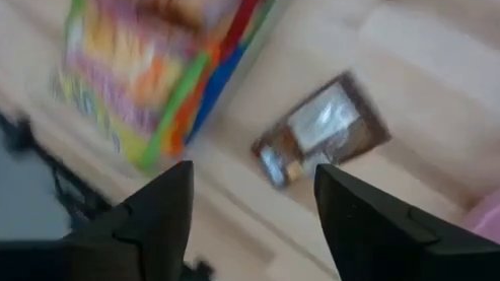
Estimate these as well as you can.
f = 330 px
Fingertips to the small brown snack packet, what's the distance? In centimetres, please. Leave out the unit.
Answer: 24.2
